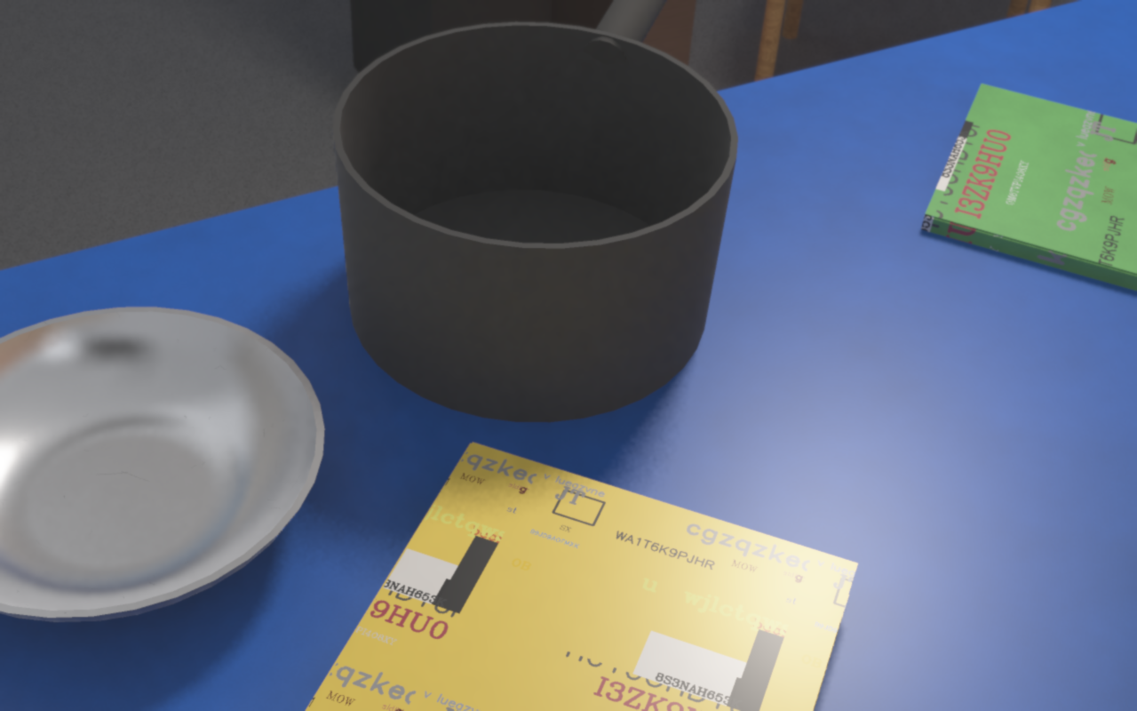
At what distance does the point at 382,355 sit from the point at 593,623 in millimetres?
173

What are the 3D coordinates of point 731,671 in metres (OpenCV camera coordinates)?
(0.056, 0.109, 0.511)

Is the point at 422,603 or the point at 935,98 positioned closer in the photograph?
the point at 422,603

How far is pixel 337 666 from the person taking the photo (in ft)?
1.66

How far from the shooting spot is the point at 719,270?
2.322 feet

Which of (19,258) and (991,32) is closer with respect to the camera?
(991,32)

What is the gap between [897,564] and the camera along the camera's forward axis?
0.58 m

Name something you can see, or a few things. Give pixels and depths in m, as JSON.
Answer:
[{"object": "pot", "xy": [533, 176], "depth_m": 0.736}]

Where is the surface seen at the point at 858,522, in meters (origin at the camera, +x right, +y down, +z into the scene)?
(0.116, 0.067, 0.592)

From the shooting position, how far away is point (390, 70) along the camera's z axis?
660 millimetres

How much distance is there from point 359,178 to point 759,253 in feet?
0.73

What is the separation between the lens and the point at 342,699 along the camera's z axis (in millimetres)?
495

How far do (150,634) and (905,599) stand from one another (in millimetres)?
281

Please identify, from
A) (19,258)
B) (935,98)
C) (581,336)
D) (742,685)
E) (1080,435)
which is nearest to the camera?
(742,685)

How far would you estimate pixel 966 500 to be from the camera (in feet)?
1.98

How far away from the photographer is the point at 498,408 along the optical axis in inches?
24.40

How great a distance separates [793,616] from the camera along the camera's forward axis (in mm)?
531

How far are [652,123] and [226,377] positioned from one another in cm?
23.0
